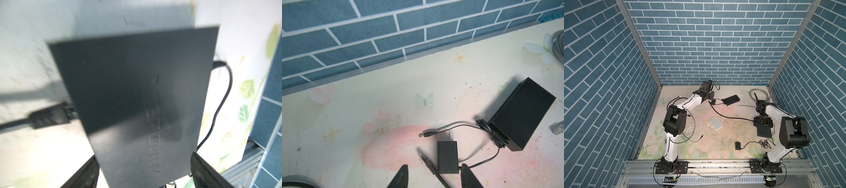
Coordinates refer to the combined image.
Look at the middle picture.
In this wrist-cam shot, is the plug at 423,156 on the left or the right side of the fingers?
left
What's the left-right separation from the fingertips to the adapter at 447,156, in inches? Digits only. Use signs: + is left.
-1.0
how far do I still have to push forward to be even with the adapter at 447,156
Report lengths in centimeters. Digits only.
6.9
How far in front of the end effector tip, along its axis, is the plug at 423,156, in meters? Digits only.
0.086
